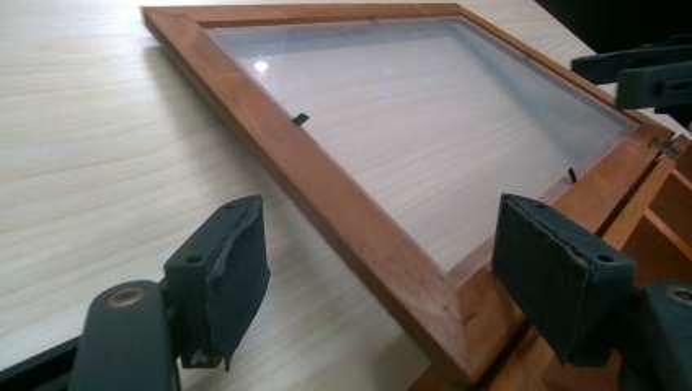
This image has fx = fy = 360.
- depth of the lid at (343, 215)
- 9.8 cm
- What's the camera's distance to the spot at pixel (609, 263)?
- 6.3 cm
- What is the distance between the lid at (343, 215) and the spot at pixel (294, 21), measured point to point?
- 17.2 cm
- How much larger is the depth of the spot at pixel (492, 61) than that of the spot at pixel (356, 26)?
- 5.1 cm
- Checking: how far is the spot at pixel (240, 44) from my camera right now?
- 19.0 cm
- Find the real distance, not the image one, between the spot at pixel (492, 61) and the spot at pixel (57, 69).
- 29.5 cm
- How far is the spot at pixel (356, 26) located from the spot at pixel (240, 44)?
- 9.5 cm
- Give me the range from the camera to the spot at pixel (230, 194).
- 14.2 cm
